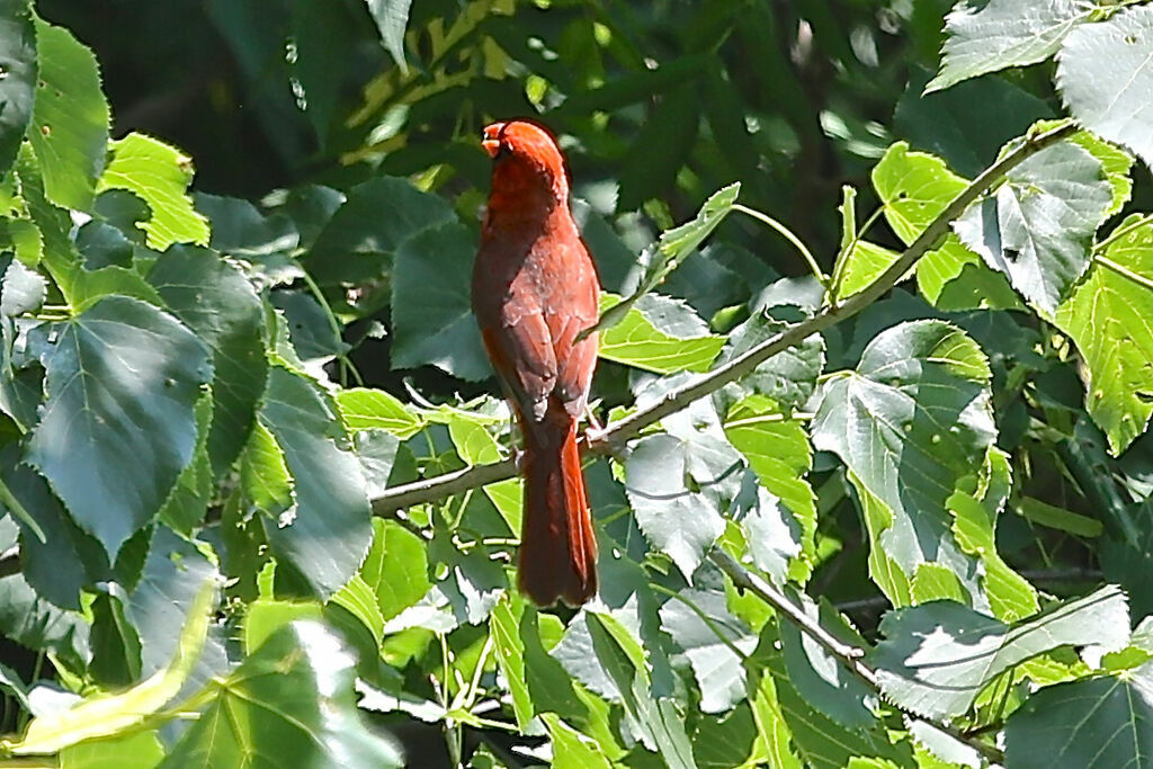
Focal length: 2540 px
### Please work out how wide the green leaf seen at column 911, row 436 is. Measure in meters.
0.076 m

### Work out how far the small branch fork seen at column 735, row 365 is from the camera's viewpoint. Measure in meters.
0.983 m

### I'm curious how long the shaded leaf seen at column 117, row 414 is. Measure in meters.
0.083 m

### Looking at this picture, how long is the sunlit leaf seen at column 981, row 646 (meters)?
0.097 m

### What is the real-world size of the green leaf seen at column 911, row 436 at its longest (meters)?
0.116 m

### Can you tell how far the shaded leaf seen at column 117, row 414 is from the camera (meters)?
0.868 m

